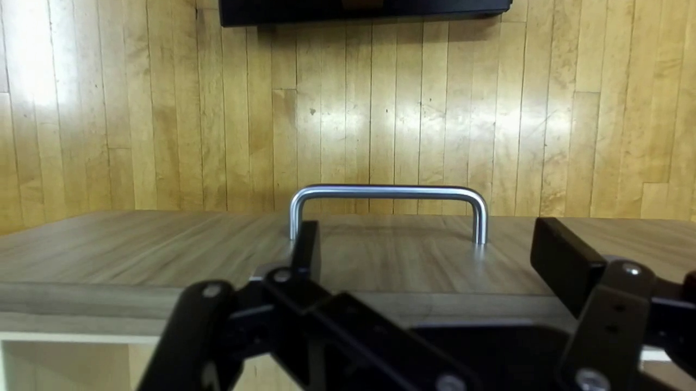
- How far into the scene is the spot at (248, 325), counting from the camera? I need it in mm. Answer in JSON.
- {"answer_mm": 114}
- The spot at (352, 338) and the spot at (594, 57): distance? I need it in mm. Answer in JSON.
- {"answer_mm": 992}
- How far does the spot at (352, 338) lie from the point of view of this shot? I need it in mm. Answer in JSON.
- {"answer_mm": 85}
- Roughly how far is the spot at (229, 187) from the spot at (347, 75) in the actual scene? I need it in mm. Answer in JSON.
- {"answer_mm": 377}
